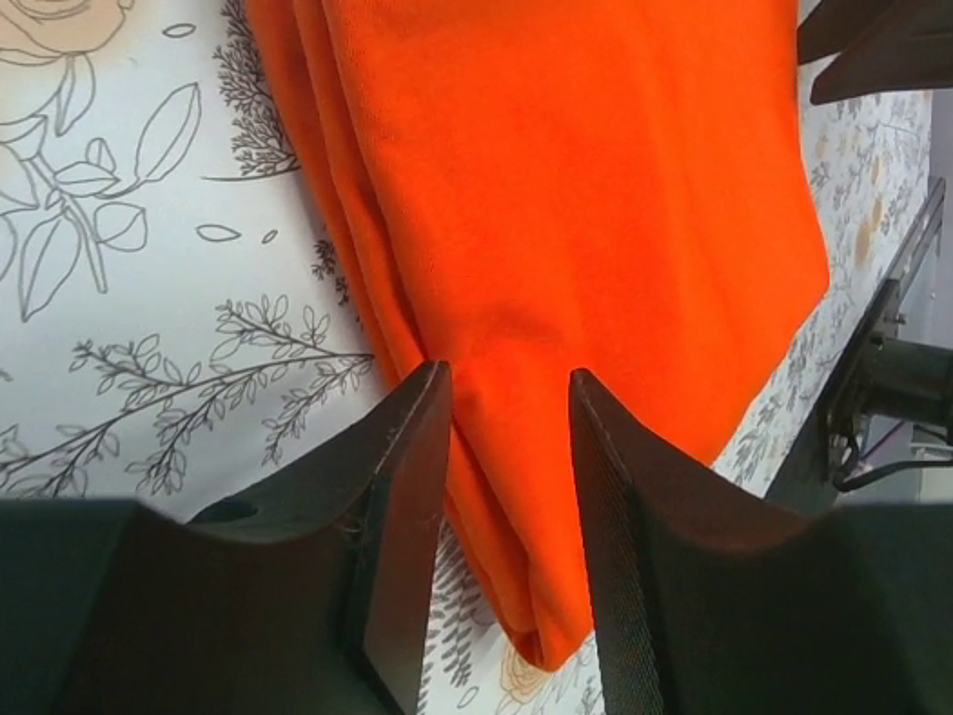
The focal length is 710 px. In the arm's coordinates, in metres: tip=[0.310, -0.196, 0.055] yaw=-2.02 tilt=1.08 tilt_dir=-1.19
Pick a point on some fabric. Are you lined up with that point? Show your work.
Fabric: pixel (527, 77)
Going straight down, the gripper lands at: (392, 353)
Offset right in the picture ≈ 0.024 m
Offset up in the picture ≈ 0.065 m
Picture right, in the arm's axes = (cos(yaw), sin(yaw)) = (cos(-2.02), sin(-2.02)) = (-0.434, -0.901)
Picture up, in the arm's axes = (-sin(yaw), cos(yaw)) = (0.901, -0.434)
Move = offset right · picture right + offset up · picture up = 0.024 · (-0.434, -0.901) + 0.065 · (0.901, -0.434) = (0.048, -0.050) m
Goal = tip + move = (0.310, -0.196) + (0.048, -0.050) = (0.358, -0.246) m
Distance to move = √(0.048² + (-0.050)²) = 0.069 m
Lined up (within 0.02 m)? 0.069 ≥ 0.02, so no
